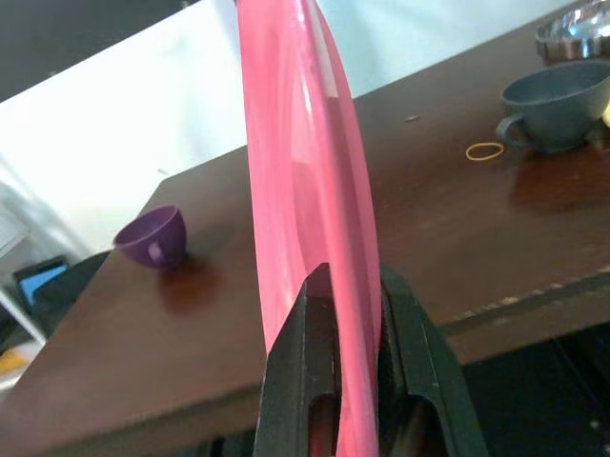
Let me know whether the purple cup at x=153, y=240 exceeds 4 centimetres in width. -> Yes
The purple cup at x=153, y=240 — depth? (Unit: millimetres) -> 454 millimetres
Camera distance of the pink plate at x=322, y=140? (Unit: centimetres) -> 7 centimetres
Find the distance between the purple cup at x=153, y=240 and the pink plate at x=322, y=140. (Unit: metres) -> 0.43 metres
